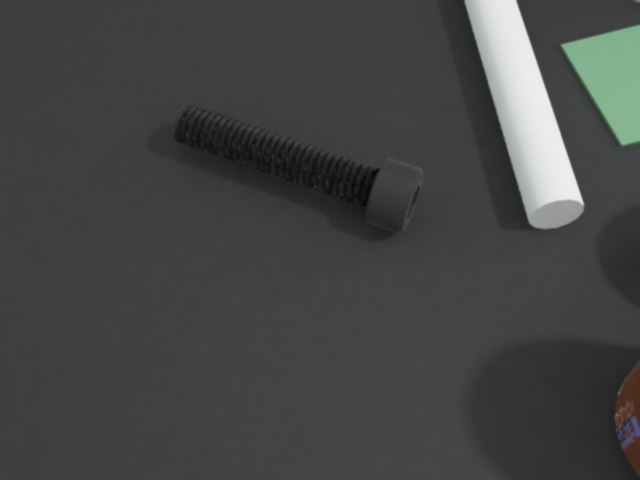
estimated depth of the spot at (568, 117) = 0.442 m
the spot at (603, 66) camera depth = 0.456 m
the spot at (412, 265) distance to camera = 0.399 m
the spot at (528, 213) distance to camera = 0.398 m
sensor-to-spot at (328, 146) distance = 0.433 m
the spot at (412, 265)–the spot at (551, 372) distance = 0.076 m
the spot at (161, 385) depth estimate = 0.370 m
